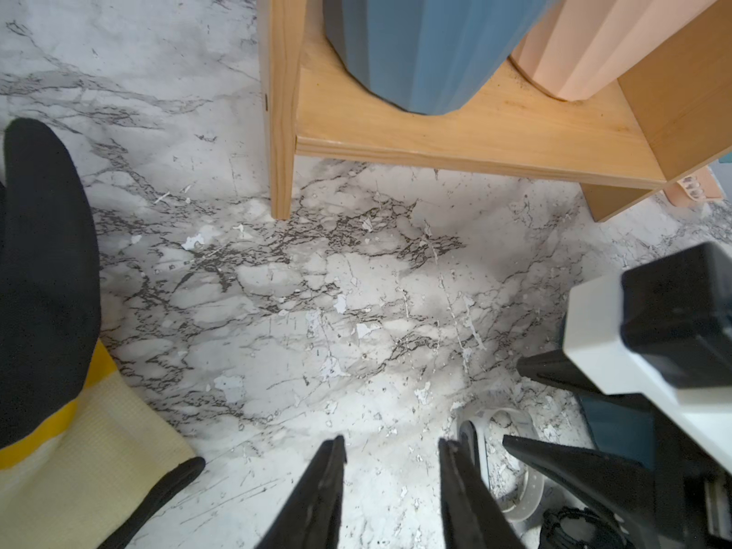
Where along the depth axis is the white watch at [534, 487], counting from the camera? ~21.3 centimeters.
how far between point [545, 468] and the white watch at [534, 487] ~7.0 centimeters.
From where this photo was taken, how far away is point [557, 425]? ~23.6 centimeters.
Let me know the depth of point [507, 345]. ~24.8 centimeters.
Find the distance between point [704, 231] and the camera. ~40.6 centimeters.
